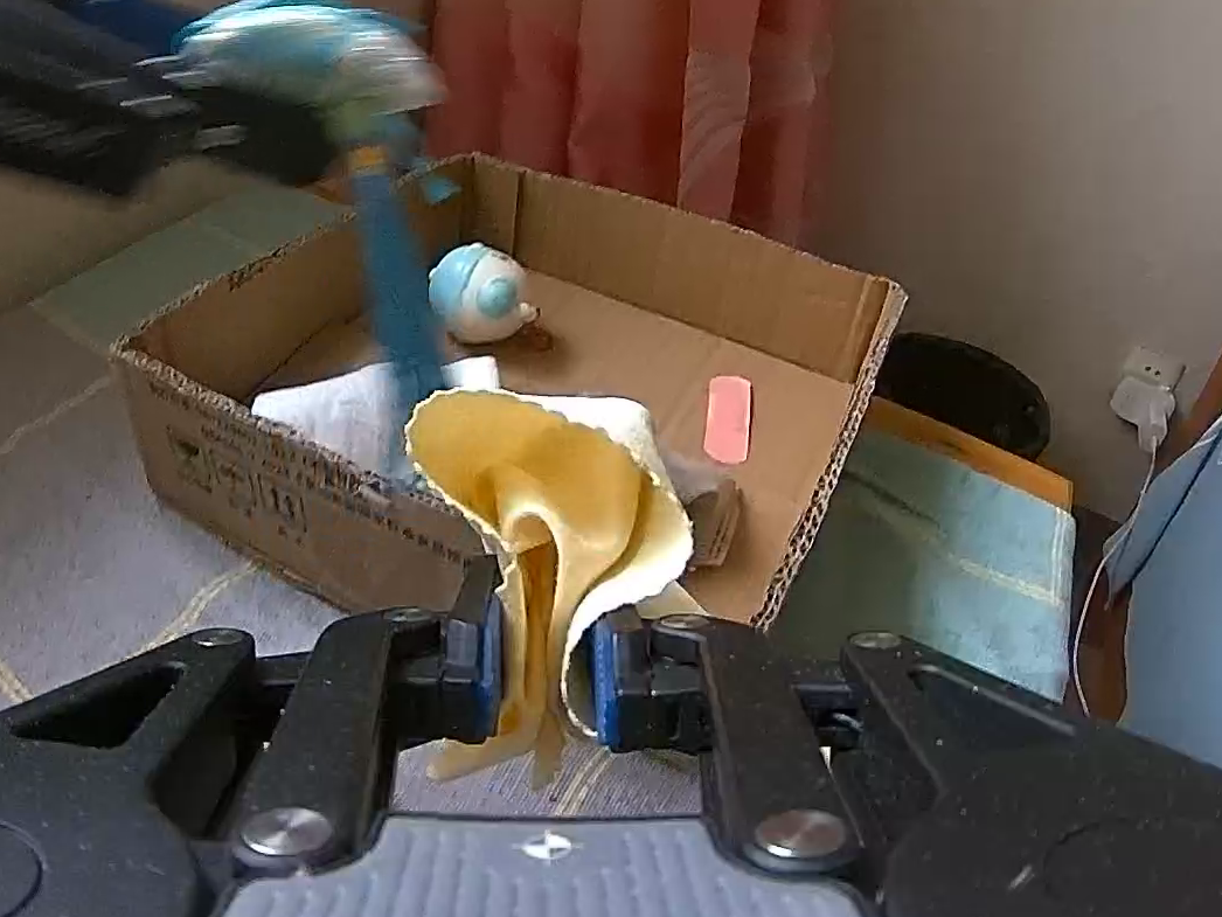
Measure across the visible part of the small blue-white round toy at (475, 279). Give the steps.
True size ≈ 4.8 cm
Edges: (467, 245), (492, 343)
Size in pixels = √((492 - 467)² + (343 - 245)²) = 101 px
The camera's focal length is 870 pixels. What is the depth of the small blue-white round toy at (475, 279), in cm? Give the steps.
Distance = focal length × true size / size in pixels = 870 × 4.8 / 101 = 41.3 cm
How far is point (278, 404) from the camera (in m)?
0.33
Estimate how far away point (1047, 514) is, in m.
0.39
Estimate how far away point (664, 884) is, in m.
0.05
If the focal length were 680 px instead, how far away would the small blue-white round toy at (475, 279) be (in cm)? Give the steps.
Distance = focal length × true size / size in pixels = 680 × 4.8 / 101 = 32.3 cm
